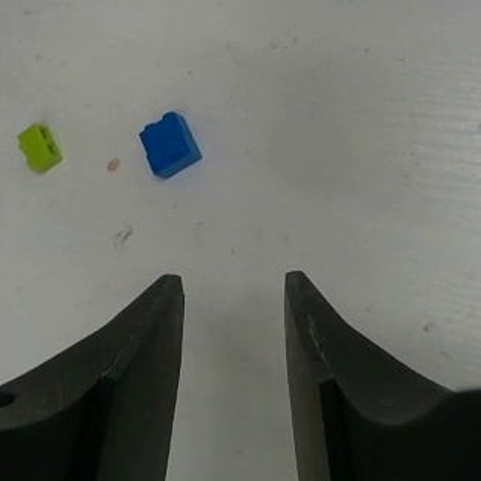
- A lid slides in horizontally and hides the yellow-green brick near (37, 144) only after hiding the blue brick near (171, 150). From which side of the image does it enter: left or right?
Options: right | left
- right
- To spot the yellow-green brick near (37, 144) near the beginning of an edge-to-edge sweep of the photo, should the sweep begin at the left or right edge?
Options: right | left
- left
